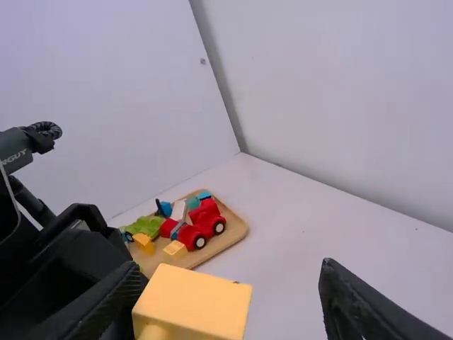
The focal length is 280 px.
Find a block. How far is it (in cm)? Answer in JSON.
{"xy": [193, 302], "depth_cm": 8.3}
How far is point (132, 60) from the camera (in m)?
0.705
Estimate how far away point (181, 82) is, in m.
0.775
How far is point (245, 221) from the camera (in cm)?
54.6
